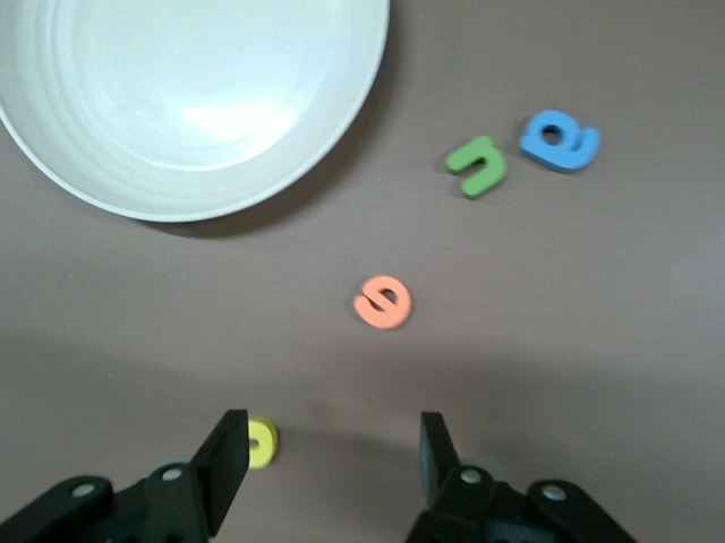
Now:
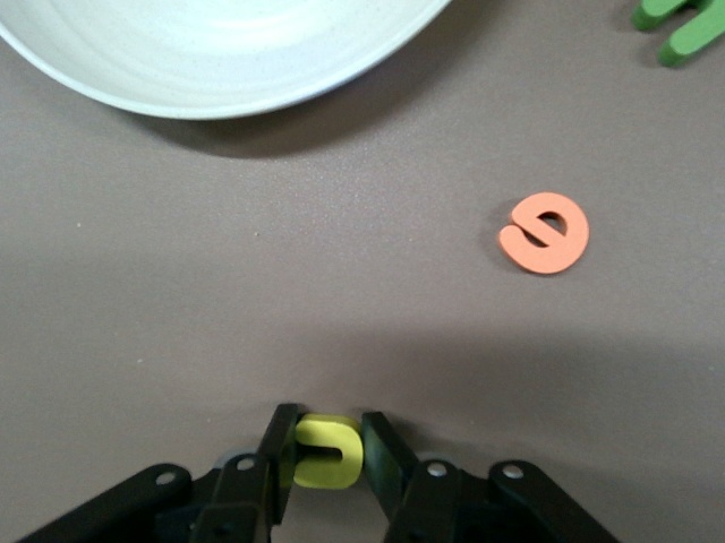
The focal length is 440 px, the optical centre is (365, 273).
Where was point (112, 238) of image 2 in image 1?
[97, 287]
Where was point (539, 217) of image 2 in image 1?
[380, 292]
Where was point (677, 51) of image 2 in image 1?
[466, 192]
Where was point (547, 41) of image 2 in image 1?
[393, 175]
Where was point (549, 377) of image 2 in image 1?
[386, 393]
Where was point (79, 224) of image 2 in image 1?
[74, 276]
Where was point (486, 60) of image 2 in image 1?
[354, 185]
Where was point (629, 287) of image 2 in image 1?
[437, 338]
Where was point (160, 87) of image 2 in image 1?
[135, 191]
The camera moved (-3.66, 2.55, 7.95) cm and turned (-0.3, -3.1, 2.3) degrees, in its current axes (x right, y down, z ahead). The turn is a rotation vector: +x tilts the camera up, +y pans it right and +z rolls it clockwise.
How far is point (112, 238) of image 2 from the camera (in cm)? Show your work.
In image 1: (97, 287)
Lens distortion: small
Corrected for the turn = (97, 287) rotated by (0.3, 3.1, -2.3) degrees = (129, 294)
Shift in y = 294 - 238 = 56 px
Pixels from centre = 294 - 273 = 21 px
Depth = (focal length * move down - pixels from centre * move ahead) / shift = (440 * 2.55 - 21 * 7.95) / 56 = (1122 - 166.95) / 56 = 955.05 / 56 = 17.1 cm
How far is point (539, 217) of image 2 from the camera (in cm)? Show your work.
In image 1: (380, 292)
Lens distortion: small
Corrected for the turn = (380, 292) rotated by (0.3, 3.1, -2.3) degrees = (405, 289)
Shift in x = 405 - 539 = -134 px
Pixels from centre = 405 - 365 = 40 px
Depth = (focal length * move right - pixels from centre * move ahead) / shift = (440 * (-3.66) - 40 * 7.95) / (-134) = (-1610.4 - 318) / (-134) = -1928.4 / (-134) = 14.4 cm
